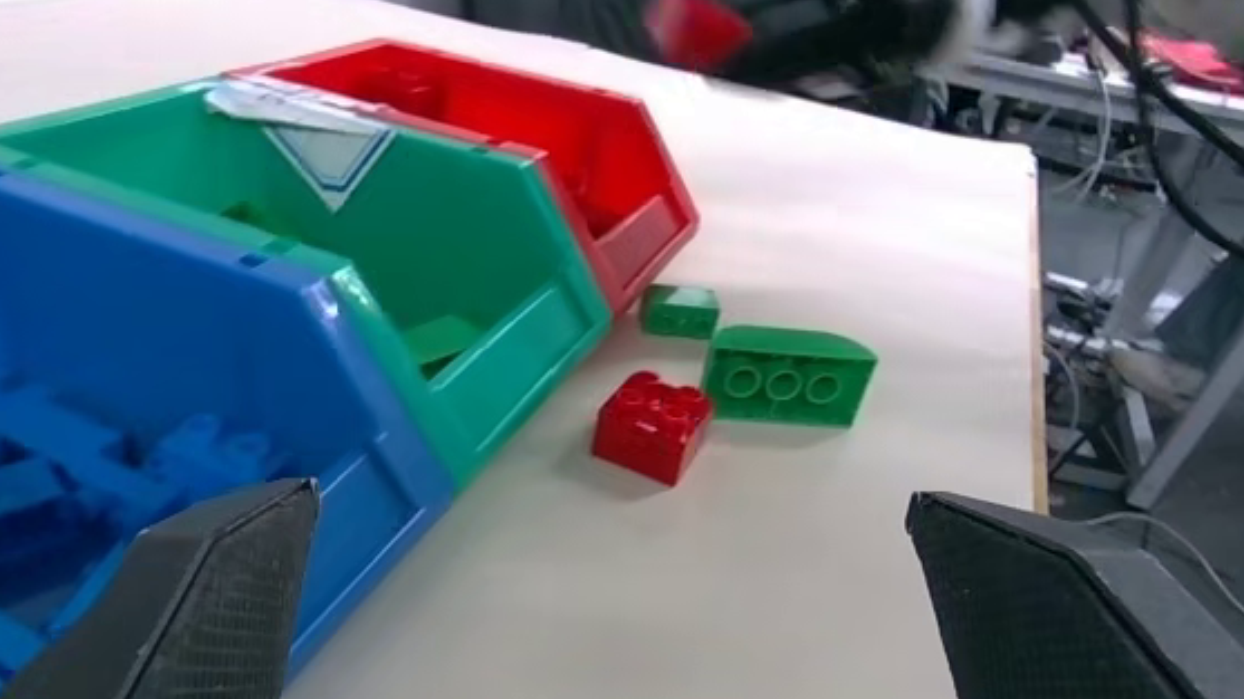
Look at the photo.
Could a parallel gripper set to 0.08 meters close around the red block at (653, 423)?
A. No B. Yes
B.
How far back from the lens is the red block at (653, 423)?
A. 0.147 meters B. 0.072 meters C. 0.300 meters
C.
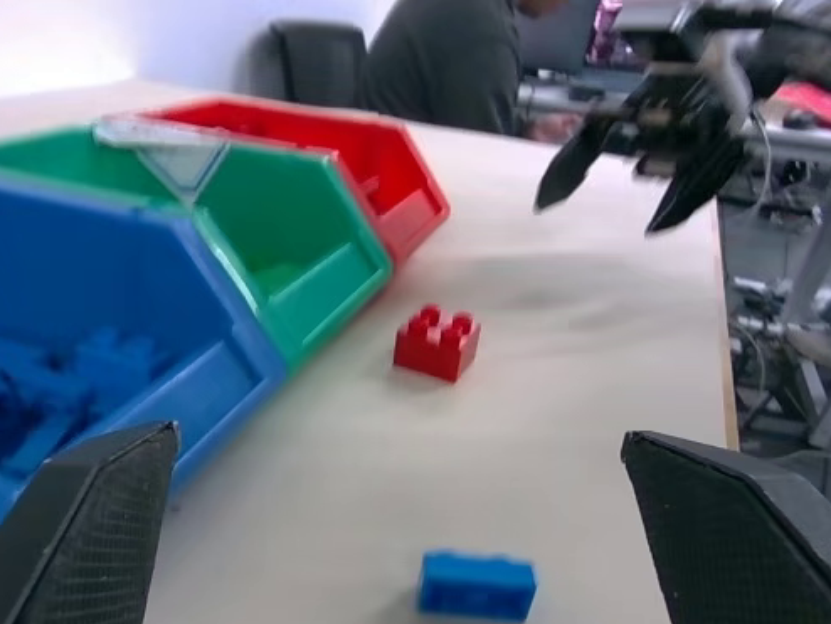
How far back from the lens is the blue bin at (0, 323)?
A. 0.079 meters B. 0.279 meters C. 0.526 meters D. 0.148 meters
B.
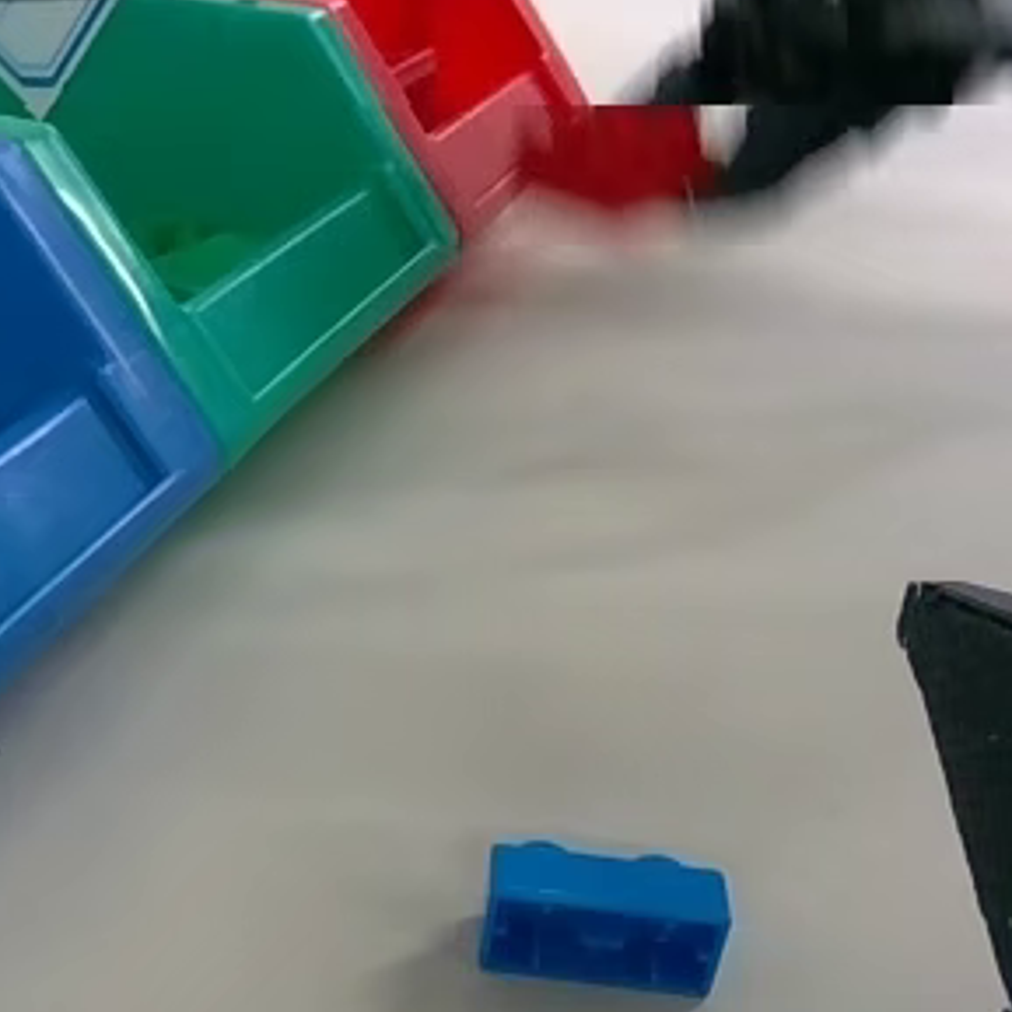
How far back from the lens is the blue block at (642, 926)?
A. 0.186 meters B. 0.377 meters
A.
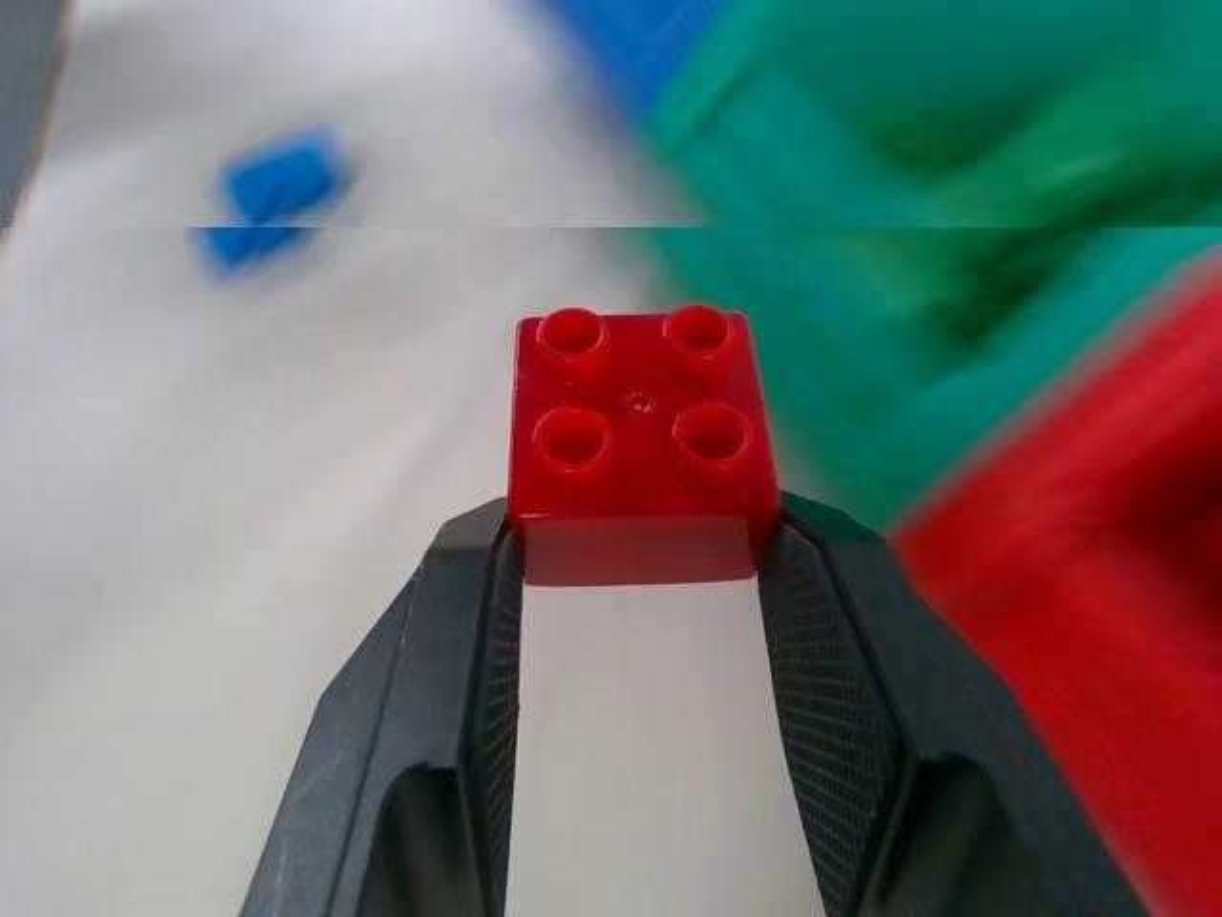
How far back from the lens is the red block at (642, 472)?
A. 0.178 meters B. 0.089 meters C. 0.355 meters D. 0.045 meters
B.
